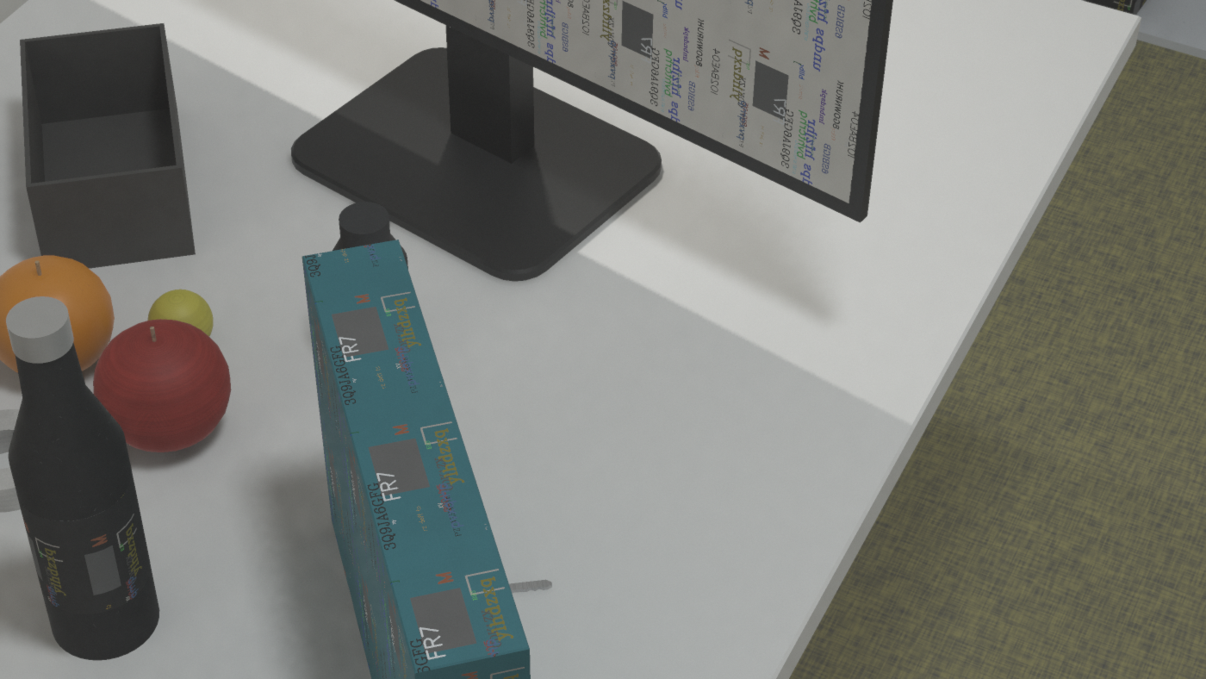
**Question:** I'm trying to figure out how much farther back the bin @ column 100, row 131 is than the box @ column 403, row 481. Any idea? Use a full sentence.
**Answer:** The extra depth of the bin @ column 100, row 131 over the box @ column 403, row 481 is 52 centimeters.

**Question:** In this image, is the monitor @ column 575, row 167 over 68 centimeters away from the camera? Answer yes or no.
**Answer:** Yes

**Question:** How much distance separates the camera from the bottle @ column 77, row 495? Use a full sentence.
**Answer:** The distance from the camera to the bottle @ column 77, row 495 is 113 centimeters.

**Question:** Which one is more in the foreground, the surface at column 463, row 444 or the surface at column 282, row 232? Use a full sentence.
**Answer:** Measured from the camera, the closer of the surface at column 463, row 444 and the surface at column 282, row 232 is the surface at column 463, row 444.

